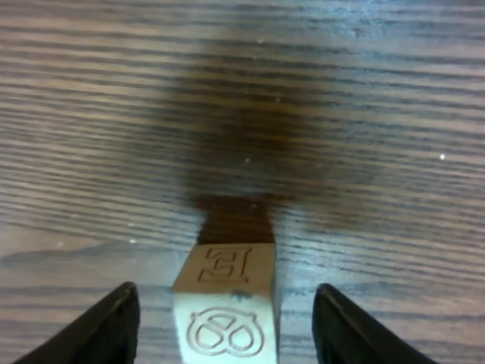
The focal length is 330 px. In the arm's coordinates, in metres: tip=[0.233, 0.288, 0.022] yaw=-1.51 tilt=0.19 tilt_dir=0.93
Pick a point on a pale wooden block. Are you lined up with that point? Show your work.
Pale wooden block: at (229, 265)
Going straight down, the gripper lands at: (223, 301)
Gap right in the picture ≈ 0.000 m
Gap up in the picture ≈ 0.006 m
Picture right, in the arm's axes = (cos(yaw), sin(yaw)) = (cos(-1.51), sin(-1.51)) = (0.061, -0.998)
Picture up, in the arm's axes = (-sin(yaw), cos(yaw)) = (0.998, 0.061)
Move = gap right × picture right + gap up × picture up = 0.000 × (0.061, -0.998) + 0.006 × (0.998, 0.061) = (0.006, 0.000) m
Target = tip + move = (0.233, 0.288) + (0.006, 0.000) = (0.239, 0.288) m
Distance to move = √(0.006² + 0.000²) = 0.006 m
Lined up (within 0.02 m)? 0.006 < 0.02, so yes
